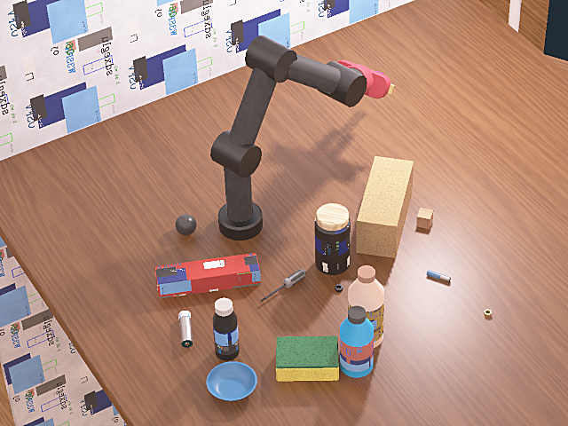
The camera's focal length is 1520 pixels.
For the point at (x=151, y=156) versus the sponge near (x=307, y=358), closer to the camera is the sponge near (x=307, y=358).
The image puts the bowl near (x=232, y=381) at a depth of 8.5 feet.
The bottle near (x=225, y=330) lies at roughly 8.4 feet from the camera.
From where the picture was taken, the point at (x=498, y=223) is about 9.3 feet away.
